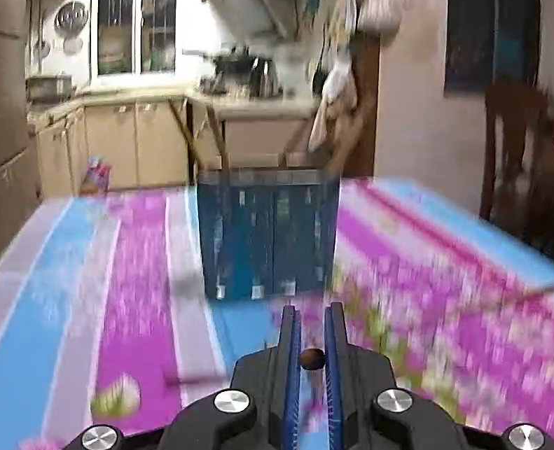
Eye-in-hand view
camera range to the spot at (207, 262): 454 mm
straight-line distance the spot at (348, 97) to the spot at (207, 262): 1398 mm
the spot at (195, 38) camera distance: 3380 mm
distance to the spot at (348, 97) minus distance to the spot at (204, 255): 1229 mm
depth reading for the spot at (80, 266): 529 mm
distance from camera to the spot at (54, 291): 468 mm
the spot at (204, 255) to the spot at (510, 68) straight line: 2217 mm
